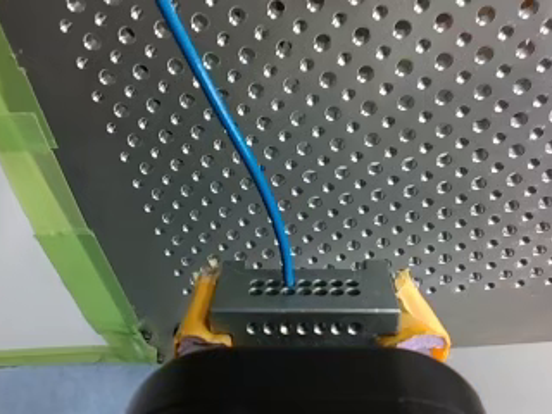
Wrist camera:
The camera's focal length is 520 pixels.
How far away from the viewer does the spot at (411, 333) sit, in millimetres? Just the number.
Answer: 112
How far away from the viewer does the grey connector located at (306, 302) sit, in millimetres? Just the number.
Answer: 113
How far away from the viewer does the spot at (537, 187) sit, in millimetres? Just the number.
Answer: 310
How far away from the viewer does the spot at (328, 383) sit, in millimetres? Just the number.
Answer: 77
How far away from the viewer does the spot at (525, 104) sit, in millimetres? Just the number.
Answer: 279
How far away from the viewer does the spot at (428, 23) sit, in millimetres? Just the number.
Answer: 259
